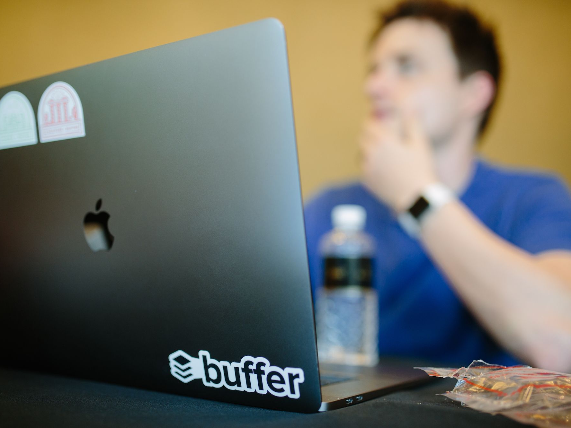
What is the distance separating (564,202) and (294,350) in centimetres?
97

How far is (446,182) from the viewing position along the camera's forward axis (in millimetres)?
1392

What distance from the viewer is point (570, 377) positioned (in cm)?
46

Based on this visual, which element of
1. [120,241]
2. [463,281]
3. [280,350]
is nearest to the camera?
[280,350]

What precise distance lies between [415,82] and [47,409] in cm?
119

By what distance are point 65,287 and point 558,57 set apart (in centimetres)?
225

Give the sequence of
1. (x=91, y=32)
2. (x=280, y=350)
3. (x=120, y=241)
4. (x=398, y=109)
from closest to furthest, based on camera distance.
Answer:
(x=280, y=350), (x=120, y=241), (x=398, y=109), (x=91, y=32)

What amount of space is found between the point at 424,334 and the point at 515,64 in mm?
1455

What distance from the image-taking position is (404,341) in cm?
124

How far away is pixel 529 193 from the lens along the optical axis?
1187 millimetres

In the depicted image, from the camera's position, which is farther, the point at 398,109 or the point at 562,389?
the point at 398,109

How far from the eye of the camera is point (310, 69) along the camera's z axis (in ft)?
7.21

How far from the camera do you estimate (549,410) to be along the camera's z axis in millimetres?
384

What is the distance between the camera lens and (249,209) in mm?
397

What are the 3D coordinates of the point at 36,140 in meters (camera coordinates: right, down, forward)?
(-0.28, -0.08, 0.53)

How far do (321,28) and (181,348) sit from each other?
79.5 inches

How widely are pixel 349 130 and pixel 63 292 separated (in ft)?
6.00

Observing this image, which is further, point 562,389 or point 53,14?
point 53,14

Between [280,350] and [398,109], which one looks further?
[398,109]

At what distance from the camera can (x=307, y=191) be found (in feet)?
7.20

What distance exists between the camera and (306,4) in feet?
7.22

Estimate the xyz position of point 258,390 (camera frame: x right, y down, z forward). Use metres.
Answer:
(-0.02, 0.16, 0.42)

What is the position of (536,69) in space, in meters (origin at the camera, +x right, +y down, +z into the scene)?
(1.10, -0.63, 2.09)
